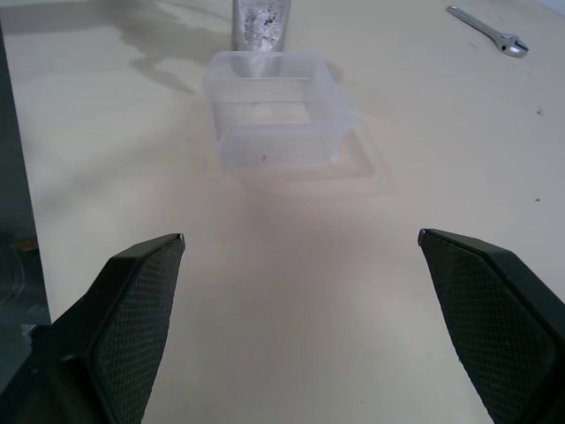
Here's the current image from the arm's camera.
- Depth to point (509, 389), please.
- 65 millimetres
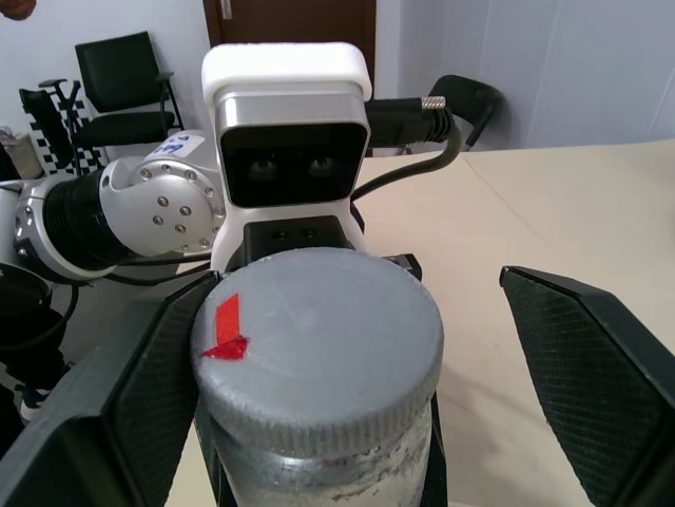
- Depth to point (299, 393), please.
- 64 millimetres
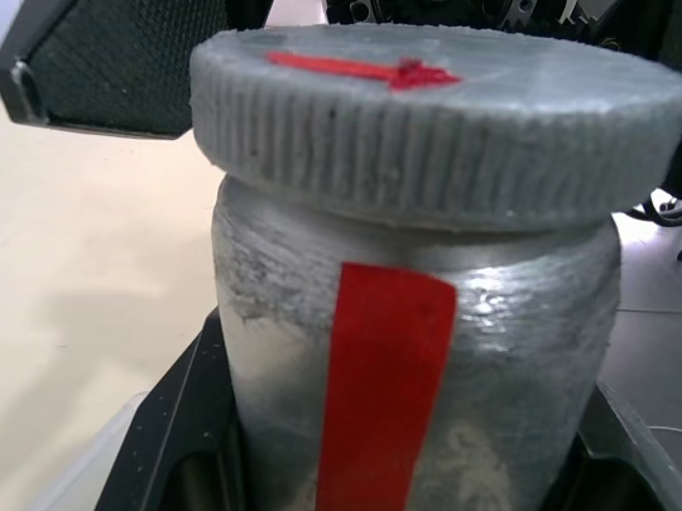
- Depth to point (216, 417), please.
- 60 millimetres
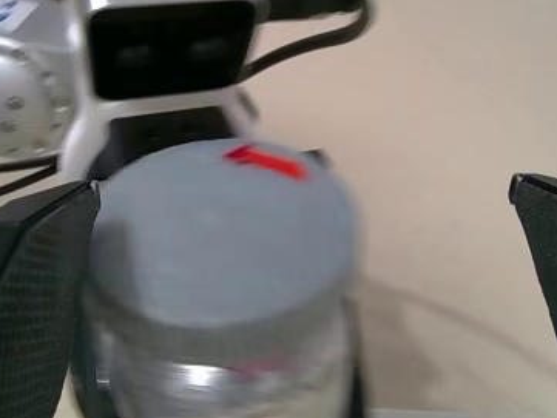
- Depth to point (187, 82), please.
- 164 millimetres
